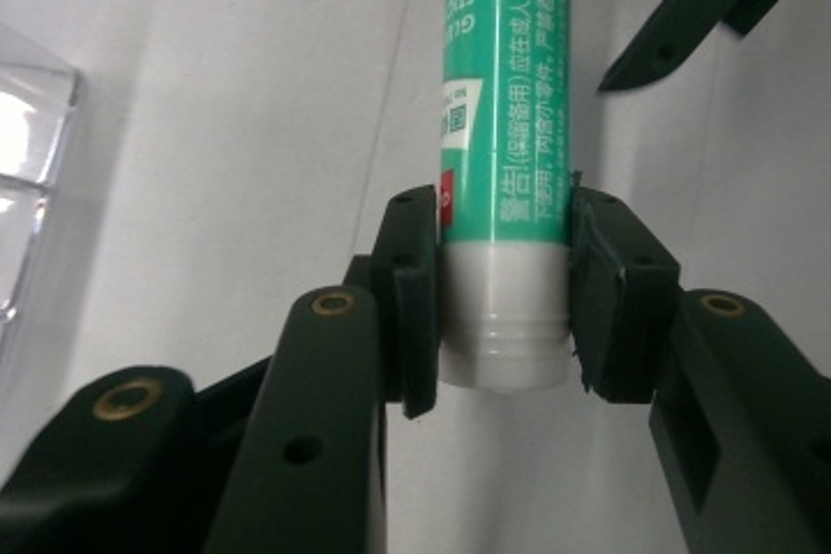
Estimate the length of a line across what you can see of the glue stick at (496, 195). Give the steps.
True size ≈ 2.2 cm
Opposite edges: (442, 195), (569, 195)
Size in pixels = 569 - 442 = 127 px
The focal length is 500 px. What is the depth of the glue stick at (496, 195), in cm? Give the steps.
Depth = focal length * true size / size in pixels = 500 * 2.2 / 127 = 8.7 cm
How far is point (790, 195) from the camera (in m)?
0.133
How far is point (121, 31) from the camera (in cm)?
16.9
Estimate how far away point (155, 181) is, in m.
0.159
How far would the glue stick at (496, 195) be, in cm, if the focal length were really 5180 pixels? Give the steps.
Depth = focal length * true size / size in pixels = 5180 * 2.2 / 127 = 89.7 cm
